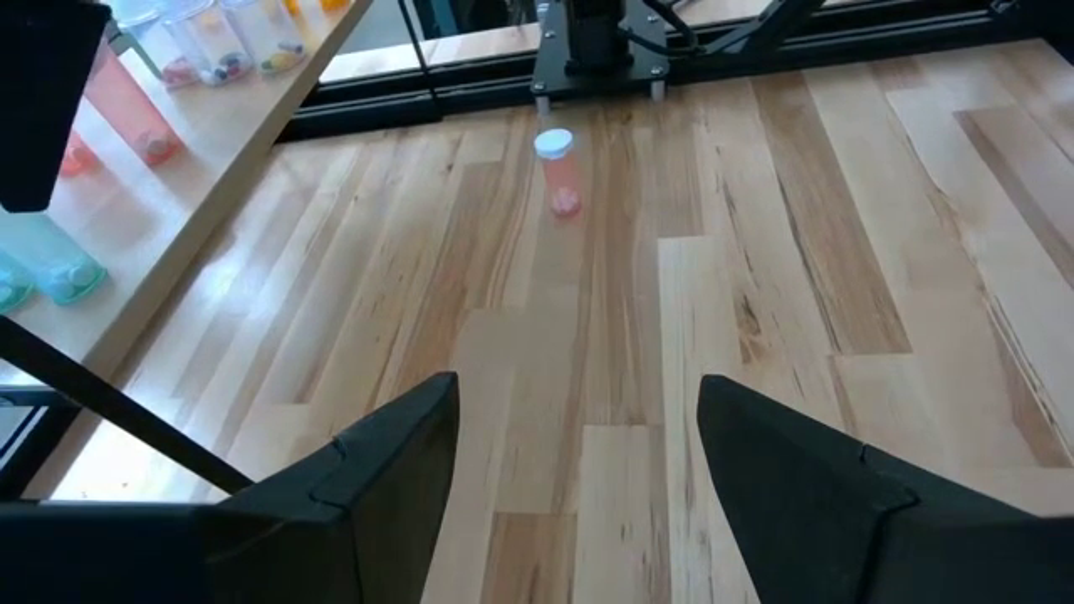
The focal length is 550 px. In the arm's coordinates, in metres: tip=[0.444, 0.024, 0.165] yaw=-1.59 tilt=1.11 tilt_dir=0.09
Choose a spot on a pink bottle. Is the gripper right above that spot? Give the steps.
Pink bottle: at (554, 143)
Going straight down, the gripper lands: below the image
Error right in the image ≈ -0.024 m
Error up in the image ≈ 0.274 m
Image right, in the arm's axes = (cos(yaw), sin(yaw)) = (cos(-1.59), sin(-1.59)) = (-0.019, -1.000)
Image up, in the arm's axes = (-sin(yaw), cos(yaw)) = (1.000, -0.019)
Move = error right × image right + error up × image up = -0.024 × (-0.019, -1.000) + 0.274 × (1.000, -0.019) = (0.274, 0.019) m
Goal = tip + move = (0.444, 0.024) + (0.274, 0.019) = (0.718, 0.043) m
Distance to move = √(0.274² + 0.019²) = 0.275 m
Lined up (within 0.02 m)? 0.275 ≥ 0.02, so no
